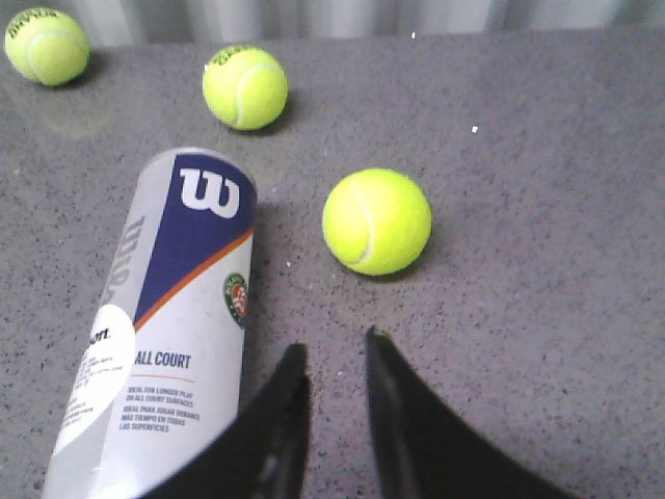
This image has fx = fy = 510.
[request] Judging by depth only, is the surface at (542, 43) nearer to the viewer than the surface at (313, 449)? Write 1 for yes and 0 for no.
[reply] 0
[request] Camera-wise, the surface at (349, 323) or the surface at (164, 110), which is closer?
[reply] surface at (349, 323)
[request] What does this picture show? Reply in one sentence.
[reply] Three yellow-green balls and a white and blue can lie on a dark speckled surface, with blurry dark gripper fingers at the bottom edge.
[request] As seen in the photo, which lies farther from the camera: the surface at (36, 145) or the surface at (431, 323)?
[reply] surface at (36, 145)
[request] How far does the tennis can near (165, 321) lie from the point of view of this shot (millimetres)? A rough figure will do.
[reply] 219
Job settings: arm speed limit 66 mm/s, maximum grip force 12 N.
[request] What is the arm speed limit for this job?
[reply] The arm speed limit is 66 mm/s.
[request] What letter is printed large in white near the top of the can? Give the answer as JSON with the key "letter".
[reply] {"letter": "W"}
